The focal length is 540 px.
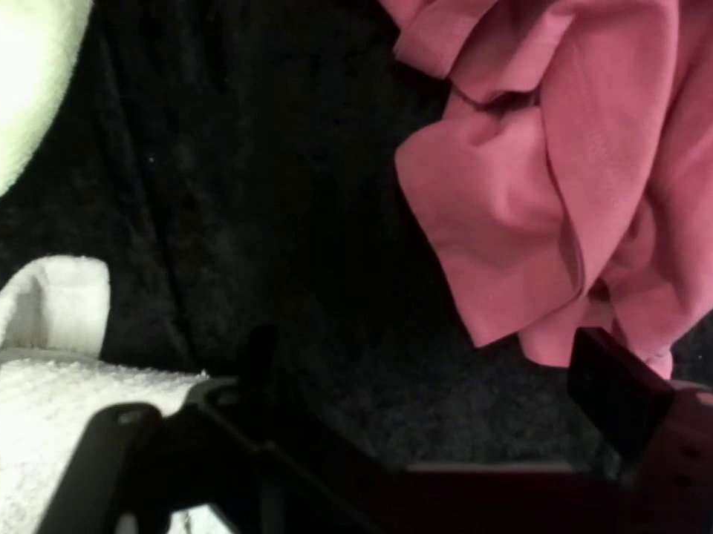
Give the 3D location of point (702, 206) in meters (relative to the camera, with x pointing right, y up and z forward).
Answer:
(0.103, 0.018, 0.170)

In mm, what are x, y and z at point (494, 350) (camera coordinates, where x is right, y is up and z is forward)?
(59, -36, 239)

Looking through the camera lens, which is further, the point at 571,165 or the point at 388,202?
the point at 388,202

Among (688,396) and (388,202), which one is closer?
(688,396)

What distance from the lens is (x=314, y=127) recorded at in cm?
20.9

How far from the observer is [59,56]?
177 mm

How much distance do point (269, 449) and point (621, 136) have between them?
0.145 m

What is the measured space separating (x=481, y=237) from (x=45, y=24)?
6.26 inches

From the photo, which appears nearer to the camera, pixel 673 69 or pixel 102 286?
pixel 673 69

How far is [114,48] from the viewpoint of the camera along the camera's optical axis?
0.631 feet

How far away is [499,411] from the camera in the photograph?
0.806 ft

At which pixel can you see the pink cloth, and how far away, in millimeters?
(607, 159), 174 millimeters

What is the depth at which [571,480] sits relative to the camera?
0.096m

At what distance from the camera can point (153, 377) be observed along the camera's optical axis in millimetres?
191

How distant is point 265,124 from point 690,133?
0.141m

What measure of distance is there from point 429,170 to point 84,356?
149mm

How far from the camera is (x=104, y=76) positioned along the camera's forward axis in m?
0.194

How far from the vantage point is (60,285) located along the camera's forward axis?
0.664ft
